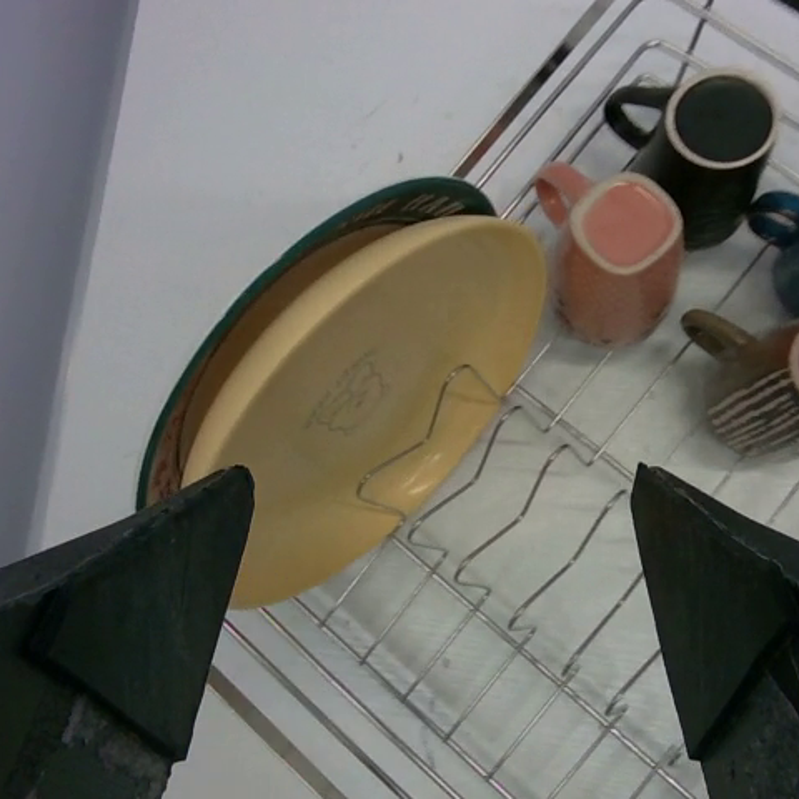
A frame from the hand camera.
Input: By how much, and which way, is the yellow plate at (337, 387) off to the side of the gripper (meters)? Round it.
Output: Around 0.05 meters left.
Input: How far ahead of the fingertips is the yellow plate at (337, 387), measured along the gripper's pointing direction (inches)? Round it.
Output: Around 4 inches to go.
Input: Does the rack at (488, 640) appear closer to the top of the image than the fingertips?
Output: No.
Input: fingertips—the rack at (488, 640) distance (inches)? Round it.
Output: I estimate 10 inches.
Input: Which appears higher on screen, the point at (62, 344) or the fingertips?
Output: In the picture, the point at (62, 344) appears higher than the fingertips.
